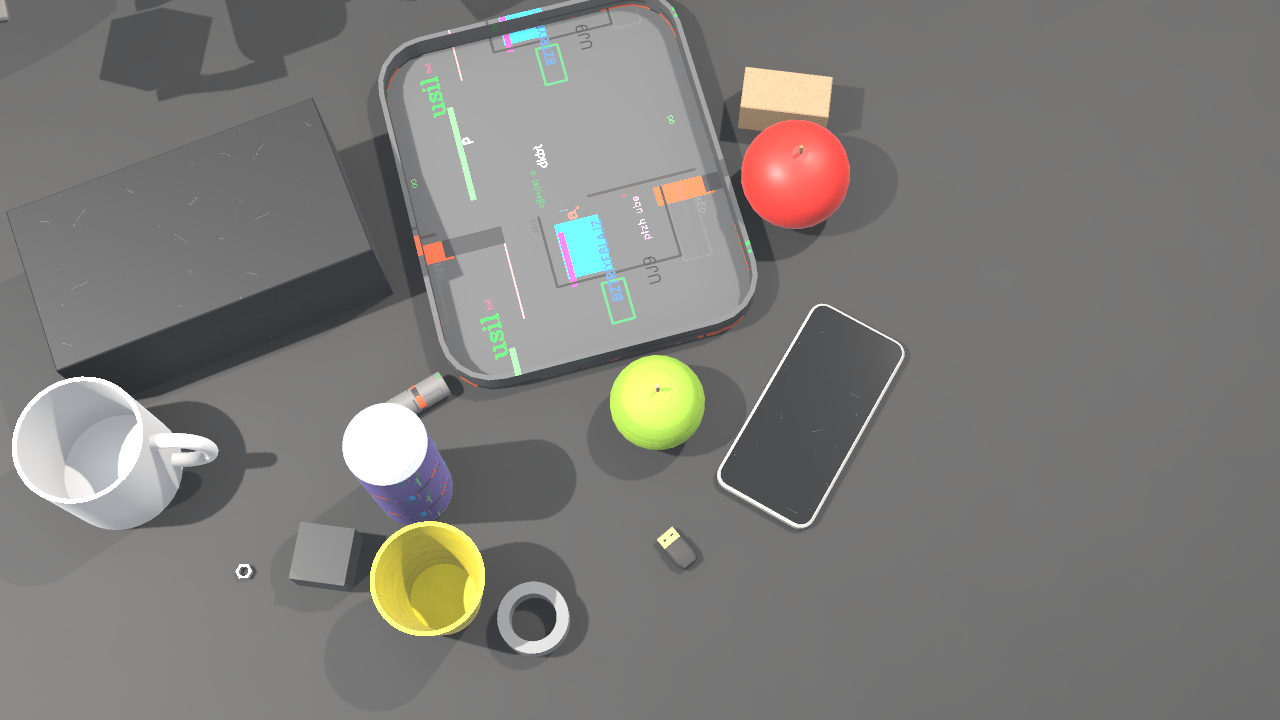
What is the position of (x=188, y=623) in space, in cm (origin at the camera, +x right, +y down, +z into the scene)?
(-31.0, 18.1, 103.8)

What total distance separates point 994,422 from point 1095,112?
0.855 feet

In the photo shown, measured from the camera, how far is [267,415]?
1.082 metres

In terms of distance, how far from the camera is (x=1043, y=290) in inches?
43.56

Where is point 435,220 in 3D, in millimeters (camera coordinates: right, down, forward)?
(-152, -103, 1123)

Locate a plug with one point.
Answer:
(677, 549)

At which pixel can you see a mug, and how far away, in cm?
[97, 449], 107.2 cm

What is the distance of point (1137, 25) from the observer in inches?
46.10

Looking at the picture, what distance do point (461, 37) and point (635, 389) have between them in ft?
1.067

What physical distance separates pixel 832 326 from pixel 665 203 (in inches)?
6.11

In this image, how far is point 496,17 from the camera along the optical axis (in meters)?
1.177

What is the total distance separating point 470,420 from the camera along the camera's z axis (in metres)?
1.080

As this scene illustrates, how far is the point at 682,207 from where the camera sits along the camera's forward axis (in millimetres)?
1125

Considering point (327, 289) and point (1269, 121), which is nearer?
point (327, 289)

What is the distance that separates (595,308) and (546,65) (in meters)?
0.201

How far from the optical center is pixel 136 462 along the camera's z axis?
98.3 centimetres

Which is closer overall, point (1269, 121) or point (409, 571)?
point (409, 571)

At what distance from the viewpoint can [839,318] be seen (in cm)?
109.2
